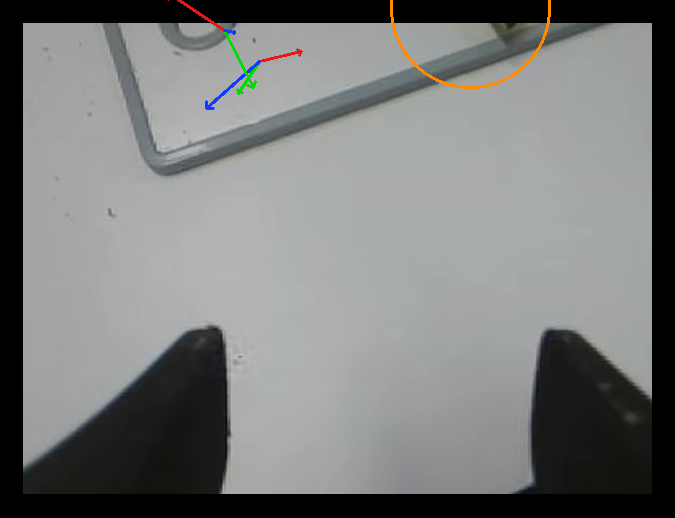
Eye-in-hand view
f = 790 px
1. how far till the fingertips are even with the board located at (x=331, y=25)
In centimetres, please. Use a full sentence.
In the pointing direction, the distance still to close between the jaws and the board located at (x=331, y=25) is 31.3 cm.
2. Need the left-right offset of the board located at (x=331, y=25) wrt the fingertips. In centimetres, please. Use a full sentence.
Measured sideways from the fingers, the position of the board located at (x=331, y=25) is 2.3 cm left.
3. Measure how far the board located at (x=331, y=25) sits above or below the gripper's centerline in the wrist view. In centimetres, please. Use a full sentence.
The TCP, moving up or down in the tool frame to center on the board located at (x=331, y=25), needs to go 0.3 cm up.
